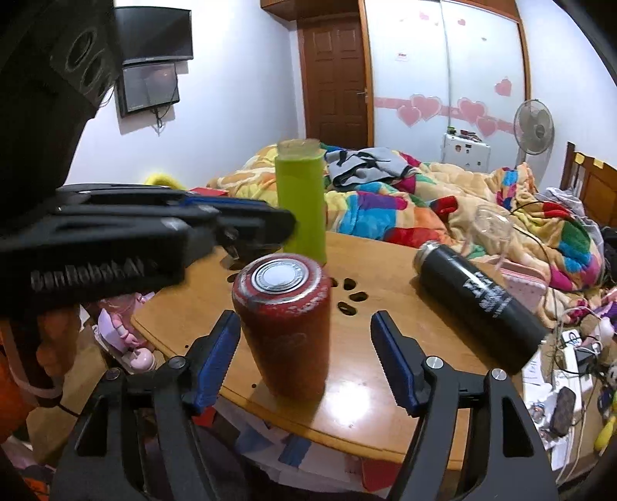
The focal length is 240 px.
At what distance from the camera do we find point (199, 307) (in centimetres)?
29.9

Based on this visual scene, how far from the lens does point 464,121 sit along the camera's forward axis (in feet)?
4.869

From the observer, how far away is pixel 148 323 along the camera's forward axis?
0.273 metres

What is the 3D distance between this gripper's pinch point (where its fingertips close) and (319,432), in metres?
0.121

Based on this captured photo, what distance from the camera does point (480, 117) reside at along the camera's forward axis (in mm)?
1375

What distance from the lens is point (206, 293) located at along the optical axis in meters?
0.321

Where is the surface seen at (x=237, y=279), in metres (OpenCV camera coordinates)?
(-0.039, 0.015, 0.139)

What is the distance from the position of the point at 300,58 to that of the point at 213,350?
10.553 feet

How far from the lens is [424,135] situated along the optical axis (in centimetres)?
175.2

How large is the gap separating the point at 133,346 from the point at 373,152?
1.062 meters

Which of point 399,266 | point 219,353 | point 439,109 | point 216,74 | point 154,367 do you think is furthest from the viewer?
point 439,109

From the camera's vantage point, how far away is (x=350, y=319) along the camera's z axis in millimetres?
270

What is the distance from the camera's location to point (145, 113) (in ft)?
3.230

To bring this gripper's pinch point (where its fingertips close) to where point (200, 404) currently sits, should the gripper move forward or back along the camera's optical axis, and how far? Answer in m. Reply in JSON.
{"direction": "back", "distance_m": 0.067}

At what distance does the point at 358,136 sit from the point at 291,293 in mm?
2881

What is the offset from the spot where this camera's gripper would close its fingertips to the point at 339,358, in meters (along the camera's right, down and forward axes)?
(0.036, 0.069, 0.099)

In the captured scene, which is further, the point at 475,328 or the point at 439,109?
the point at 439,109

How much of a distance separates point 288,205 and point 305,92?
2.900 meters

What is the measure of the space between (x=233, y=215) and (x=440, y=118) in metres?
2.277

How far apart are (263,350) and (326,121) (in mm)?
3001

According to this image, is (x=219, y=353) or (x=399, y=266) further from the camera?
(x=399, y=266)

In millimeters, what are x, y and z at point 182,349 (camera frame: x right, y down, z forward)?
(-142, 111, 240)

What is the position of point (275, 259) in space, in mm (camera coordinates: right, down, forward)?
(-17, 2, 150)

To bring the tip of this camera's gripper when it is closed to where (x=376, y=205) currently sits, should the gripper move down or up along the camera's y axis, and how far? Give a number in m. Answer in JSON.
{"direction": "up", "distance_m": 0.169}

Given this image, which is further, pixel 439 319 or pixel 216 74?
pixel 216 74

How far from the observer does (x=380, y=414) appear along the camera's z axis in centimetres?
17.2

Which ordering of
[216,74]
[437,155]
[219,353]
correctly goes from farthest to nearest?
[437,155] → [216,74] → [219,353]
